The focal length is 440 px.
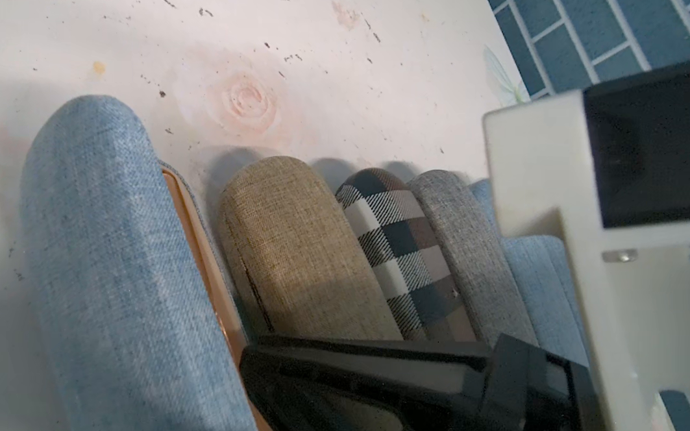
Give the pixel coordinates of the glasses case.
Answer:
(119, 284)

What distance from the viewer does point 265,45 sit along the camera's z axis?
27.6 centimetres

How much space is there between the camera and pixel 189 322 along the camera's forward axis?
9.4 centimetres

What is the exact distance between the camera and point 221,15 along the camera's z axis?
0.255 metres

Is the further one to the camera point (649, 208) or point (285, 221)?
point (285, 221)

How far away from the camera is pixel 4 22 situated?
0.155 m

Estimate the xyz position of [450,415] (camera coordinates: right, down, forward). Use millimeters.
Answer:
(26, 50, 126)

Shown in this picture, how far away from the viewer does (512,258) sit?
0.317 m

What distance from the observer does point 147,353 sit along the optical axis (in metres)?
0.087

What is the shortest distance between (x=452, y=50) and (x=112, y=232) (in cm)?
45.2

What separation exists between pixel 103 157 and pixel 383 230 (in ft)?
0.523

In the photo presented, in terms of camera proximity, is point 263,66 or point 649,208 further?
point 263,66

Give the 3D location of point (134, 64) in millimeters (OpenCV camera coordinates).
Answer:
(-104, -70, 197)

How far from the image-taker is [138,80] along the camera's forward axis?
0.196 m

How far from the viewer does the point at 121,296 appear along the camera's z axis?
8.9 cm

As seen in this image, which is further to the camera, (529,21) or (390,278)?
(529,21)

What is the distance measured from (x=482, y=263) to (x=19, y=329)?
0.818 feet

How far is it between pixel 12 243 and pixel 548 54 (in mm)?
656
